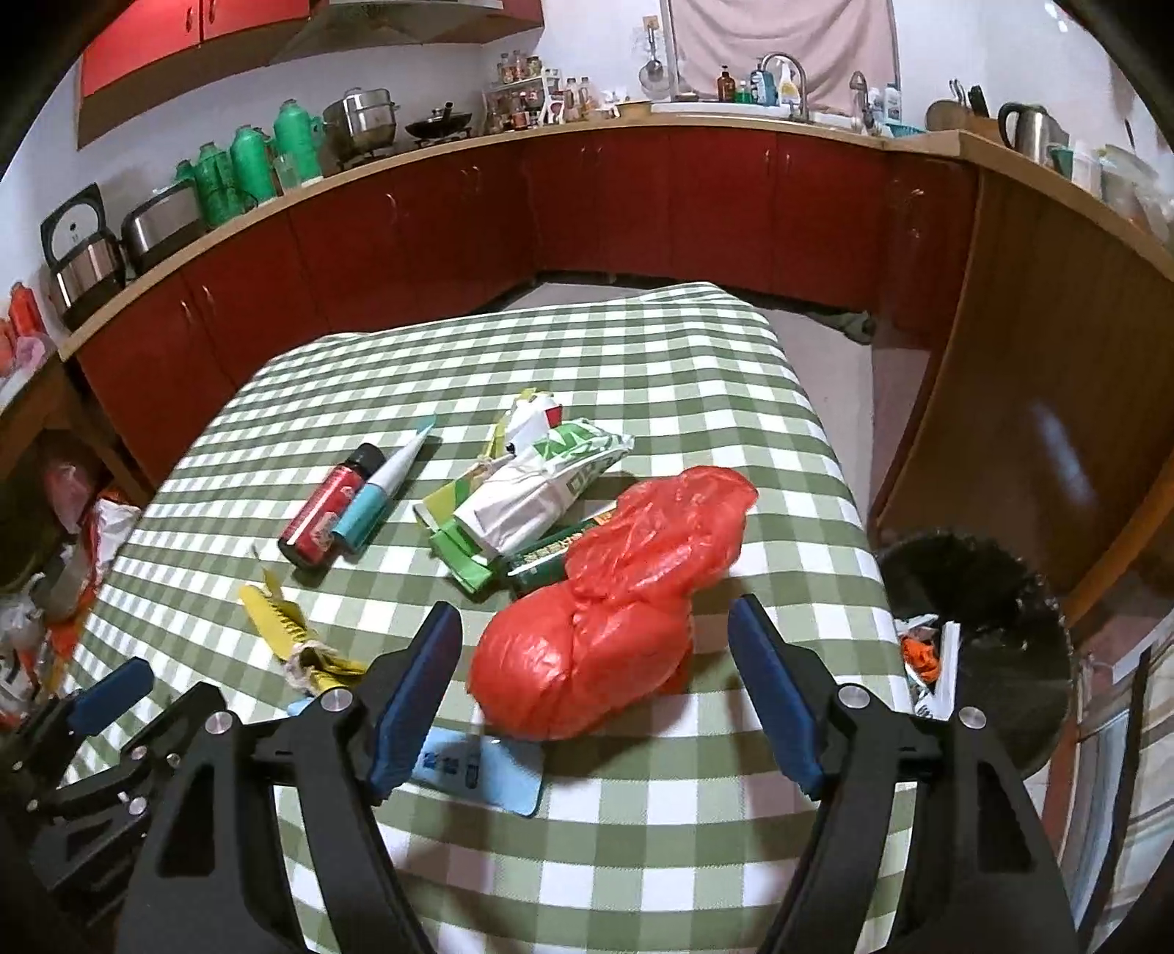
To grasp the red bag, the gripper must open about 44 mm.
